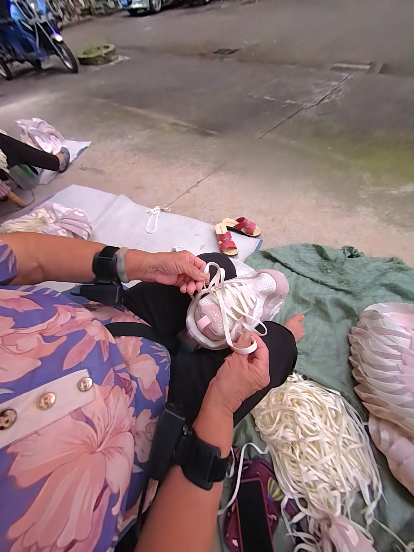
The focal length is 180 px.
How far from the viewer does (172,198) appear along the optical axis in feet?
4.04

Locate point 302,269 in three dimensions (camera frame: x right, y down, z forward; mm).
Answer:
(474, -35, 871)

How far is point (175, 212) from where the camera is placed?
116.7cm

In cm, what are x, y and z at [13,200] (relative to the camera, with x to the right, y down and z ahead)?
(-131.4, -51.3, 119.4)

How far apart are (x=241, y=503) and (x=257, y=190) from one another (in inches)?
61.31

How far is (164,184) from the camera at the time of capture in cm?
130.9

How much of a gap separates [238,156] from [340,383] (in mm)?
1646

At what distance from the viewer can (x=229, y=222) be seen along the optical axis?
1.03m

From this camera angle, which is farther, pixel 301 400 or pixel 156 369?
pixel 301 400

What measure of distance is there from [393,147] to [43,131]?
113.64 inches

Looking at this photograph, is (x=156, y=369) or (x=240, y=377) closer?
(x=240, y=377)

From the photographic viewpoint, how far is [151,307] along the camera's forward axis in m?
0.39

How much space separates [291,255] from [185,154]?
52.64 inches

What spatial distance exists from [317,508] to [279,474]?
0.11 m

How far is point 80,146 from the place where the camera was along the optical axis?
5.497 ft

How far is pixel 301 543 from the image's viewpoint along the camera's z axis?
457 millimetres

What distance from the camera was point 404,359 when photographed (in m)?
0.52

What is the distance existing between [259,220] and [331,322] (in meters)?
0.67

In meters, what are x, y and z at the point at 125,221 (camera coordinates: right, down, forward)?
(-0.526, -0.353, 1.140)

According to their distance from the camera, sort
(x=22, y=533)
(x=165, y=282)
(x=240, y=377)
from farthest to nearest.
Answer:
(x=165, y=282), (x=240, y=377), (x=22, y=533)

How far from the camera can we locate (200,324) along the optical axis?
31.3cm

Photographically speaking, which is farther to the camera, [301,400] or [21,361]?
[301,400]

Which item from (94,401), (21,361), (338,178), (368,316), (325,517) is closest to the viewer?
(21,361)
